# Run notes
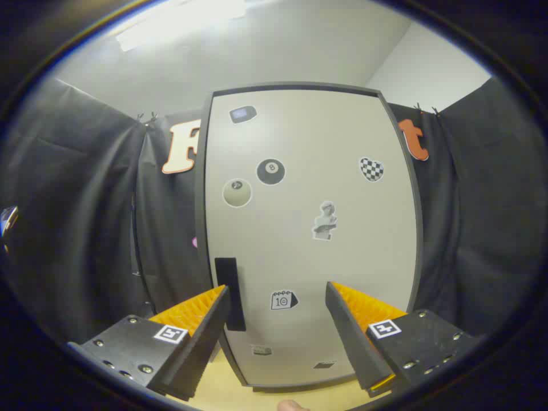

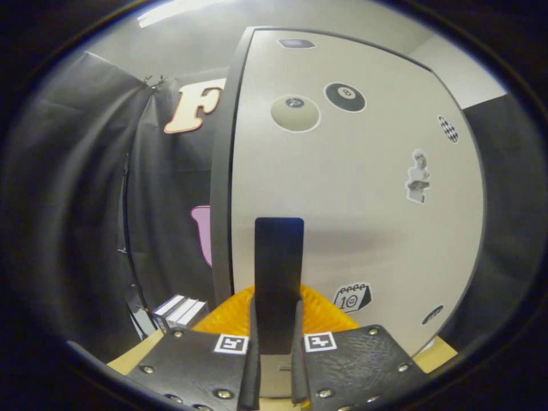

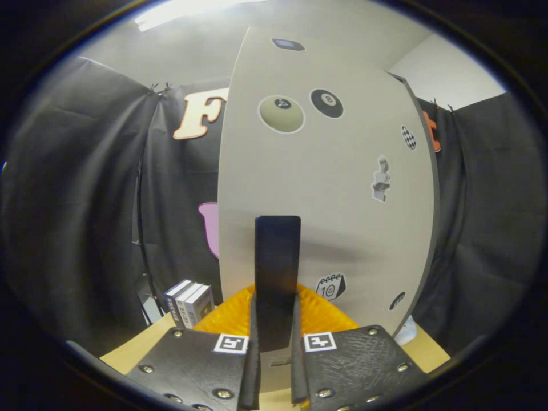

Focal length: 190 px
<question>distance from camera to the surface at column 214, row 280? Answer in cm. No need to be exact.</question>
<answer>It's roughly 67 cm from the lens.</answer>
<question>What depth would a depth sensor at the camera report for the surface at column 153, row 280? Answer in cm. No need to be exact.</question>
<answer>69 cm from the camera.</answer>
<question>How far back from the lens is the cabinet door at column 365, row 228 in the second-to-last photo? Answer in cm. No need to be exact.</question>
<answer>13 cm, roughly.</answer>
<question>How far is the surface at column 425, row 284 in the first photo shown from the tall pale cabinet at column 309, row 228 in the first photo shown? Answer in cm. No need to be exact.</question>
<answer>It comes to 103 cm.</answer>
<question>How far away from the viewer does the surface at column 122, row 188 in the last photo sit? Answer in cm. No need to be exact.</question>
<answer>Around 62 cm.</answer>
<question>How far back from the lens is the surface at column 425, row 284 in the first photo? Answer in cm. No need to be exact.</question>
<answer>Depth: 69 cm.</answer>
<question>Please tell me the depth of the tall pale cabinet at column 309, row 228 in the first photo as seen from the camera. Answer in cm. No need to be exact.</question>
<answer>Its depth is about 24 cm.</answer>
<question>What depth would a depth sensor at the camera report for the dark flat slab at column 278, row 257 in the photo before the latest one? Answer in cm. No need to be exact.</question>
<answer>I'd estimate 11 cm.</answer>
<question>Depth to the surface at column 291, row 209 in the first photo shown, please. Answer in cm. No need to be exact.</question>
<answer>Looks like 25 cm.</answer>
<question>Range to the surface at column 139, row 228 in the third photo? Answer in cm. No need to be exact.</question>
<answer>I'd estimate 67 cm.</answer>
